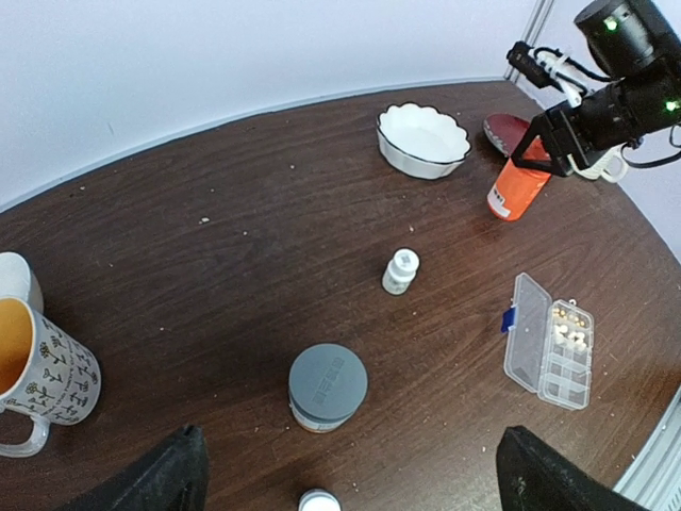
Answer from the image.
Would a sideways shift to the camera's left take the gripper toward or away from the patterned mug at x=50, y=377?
toward
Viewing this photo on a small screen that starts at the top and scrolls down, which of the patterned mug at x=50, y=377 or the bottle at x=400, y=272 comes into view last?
the patterned mug
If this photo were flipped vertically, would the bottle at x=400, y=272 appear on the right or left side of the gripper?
right
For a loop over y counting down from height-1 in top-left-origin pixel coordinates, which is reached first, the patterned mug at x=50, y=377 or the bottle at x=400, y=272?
the patterned mug
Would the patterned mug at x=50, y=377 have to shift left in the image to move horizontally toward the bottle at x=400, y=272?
no
